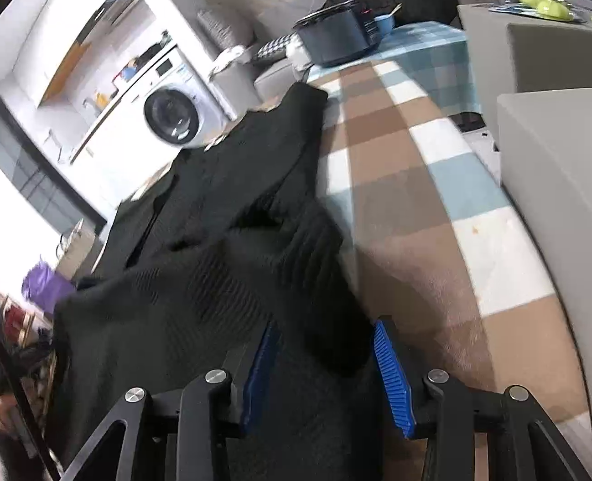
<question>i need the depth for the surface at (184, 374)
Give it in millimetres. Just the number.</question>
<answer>168</answer>
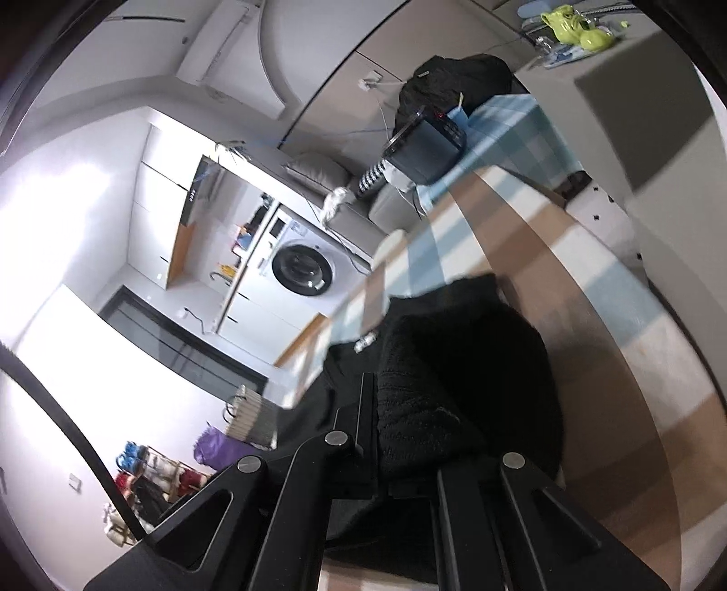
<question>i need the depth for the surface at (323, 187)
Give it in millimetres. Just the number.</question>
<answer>1812</answer>
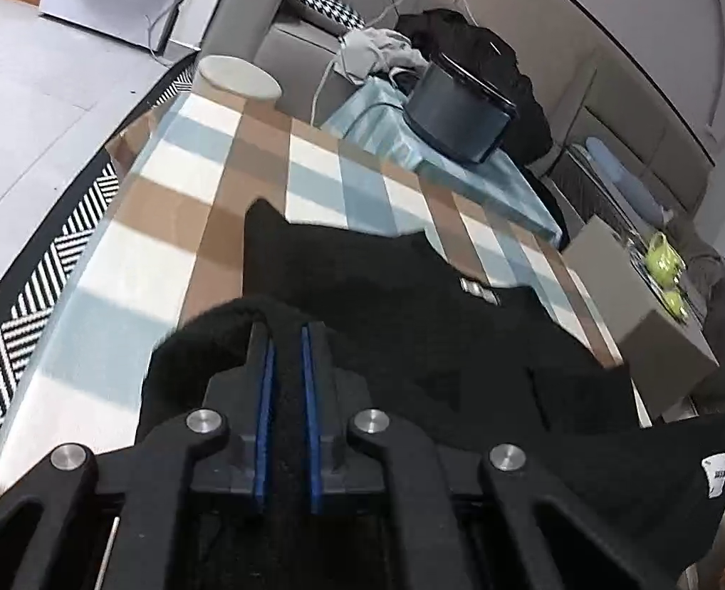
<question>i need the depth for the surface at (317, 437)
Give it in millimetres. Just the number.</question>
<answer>81</answer>
